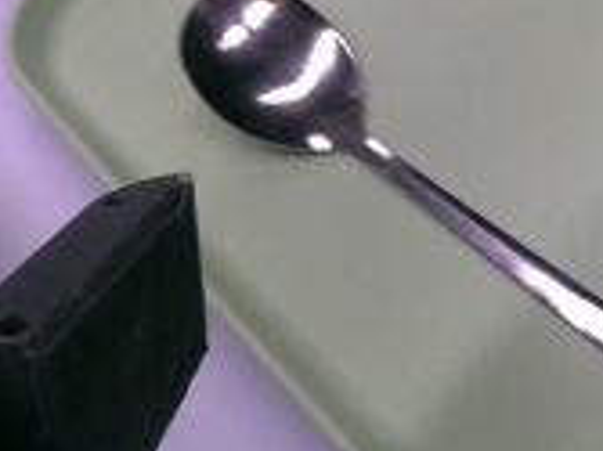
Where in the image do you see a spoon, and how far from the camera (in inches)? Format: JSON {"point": [601, 322], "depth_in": 5.8}
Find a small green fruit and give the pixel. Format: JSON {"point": null}
